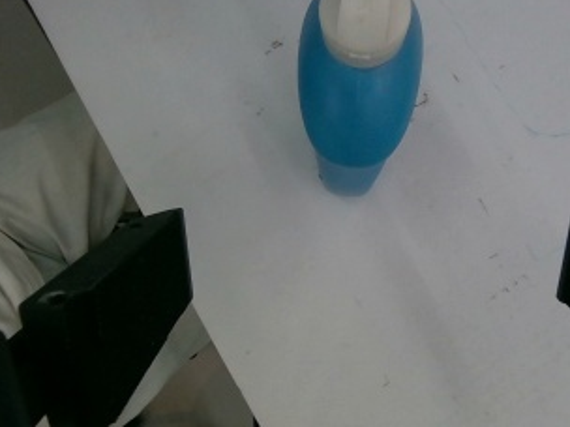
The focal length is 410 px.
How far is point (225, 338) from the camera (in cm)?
31.7
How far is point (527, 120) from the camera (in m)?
0.330
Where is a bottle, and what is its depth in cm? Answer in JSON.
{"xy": [359, 83], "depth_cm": 15.7}
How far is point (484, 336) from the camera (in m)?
0.315
